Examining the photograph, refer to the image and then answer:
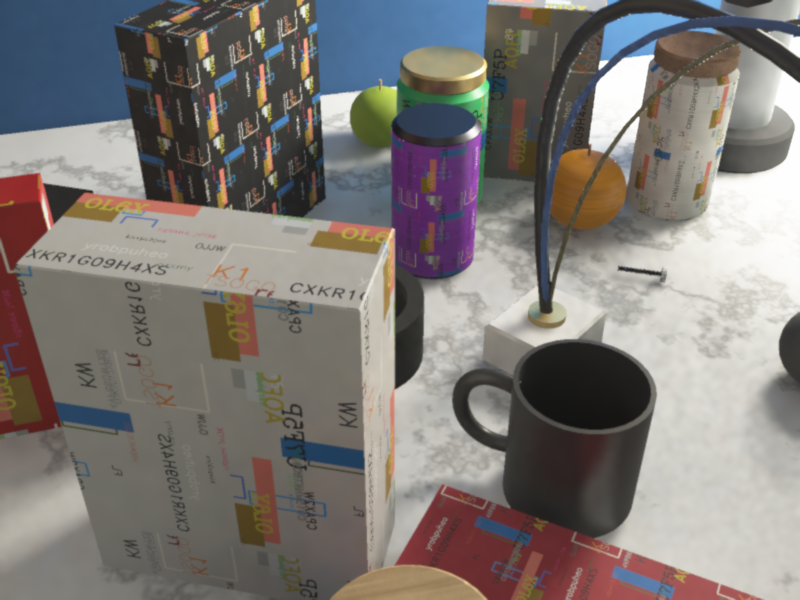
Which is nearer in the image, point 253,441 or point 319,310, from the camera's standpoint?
point 319,310

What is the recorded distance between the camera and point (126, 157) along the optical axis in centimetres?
88.5

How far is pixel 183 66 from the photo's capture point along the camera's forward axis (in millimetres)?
610

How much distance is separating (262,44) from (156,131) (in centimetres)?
10.0

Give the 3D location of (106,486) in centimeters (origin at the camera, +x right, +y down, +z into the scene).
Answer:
(-14.7, 9.3, 46.3)

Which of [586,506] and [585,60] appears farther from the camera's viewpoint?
[585,60]

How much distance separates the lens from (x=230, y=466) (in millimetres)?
433

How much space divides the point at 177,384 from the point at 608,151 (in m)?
0.30

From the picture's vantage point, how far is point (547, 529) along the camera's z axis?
19.48 inches

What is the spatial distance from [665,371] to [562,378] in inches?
4.92

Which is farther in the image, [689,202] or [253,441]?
[689,202]

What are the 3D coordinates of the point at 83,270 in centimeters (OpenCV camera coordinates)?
(-13.1, -1.2, 38.3)

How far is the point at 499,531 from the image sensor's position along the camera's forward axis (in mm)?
494

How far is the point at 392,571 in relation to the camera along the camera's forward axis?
1.103 ft

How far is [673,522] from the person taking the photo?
0.53 metres

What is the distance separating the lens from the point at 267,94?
69.6cm

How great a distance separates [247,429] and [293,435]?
0.02m
